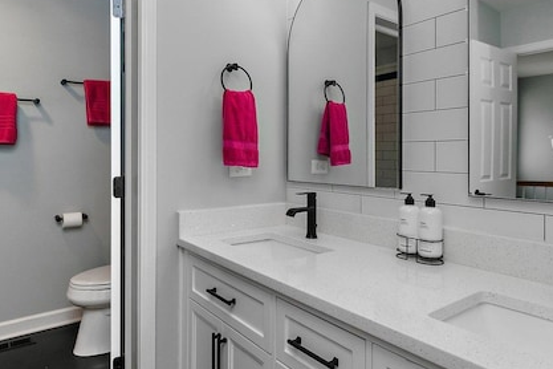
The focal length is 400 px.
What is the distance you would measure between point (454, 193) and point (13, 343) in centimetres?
273

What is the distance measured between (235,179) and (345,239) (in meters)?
0.55

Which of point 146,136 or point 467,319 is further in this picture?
point 146,136

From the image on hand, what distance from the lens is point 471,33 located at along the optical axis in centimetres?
126

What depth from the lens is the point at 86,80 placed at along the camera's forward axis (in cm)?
276

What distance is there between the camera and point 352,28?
1657 mm

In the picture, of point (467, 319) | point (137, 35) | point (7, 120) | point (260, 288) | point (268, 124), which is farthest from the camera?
point (7, 120)

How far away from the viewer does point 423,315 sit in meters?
0.89

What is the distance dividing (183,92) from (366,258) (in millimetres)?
966

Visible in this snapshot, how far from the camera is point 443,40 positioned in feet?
4.41

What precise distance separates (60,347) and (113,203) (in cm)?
148

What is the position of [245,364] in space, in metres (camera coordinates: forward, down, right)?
(1.31, 0.57, -0.10)

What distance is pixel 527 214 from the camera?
3.90ft

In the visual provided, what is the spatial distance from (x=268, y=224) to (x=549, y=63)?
1.26 meters

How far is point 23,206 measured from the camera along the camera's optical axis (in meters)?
2.61

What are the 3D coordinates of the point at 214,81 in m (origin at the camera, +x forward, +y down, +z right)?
(1.70, -0.45, -0.27)

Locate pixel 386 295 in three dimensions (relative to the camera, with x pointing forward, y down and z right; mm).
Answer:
(1014, 271, 270)

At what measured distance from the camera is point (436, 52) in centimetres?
137

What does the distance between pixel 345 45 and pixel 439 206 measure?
781mm

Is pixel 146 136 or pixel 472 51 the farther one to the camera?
pixel 146 136

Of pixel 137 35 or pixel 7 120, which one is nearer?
pixel 137 35

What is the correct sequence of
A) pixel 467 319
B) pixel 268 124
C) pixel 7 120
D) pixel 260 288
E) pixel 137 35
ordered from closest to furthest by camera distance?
pixel 467 319, pixel 260 288, pixel 137 35, pixel 268 124, pixel 7 120

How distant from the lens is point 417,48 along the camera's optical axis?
143 centimetres
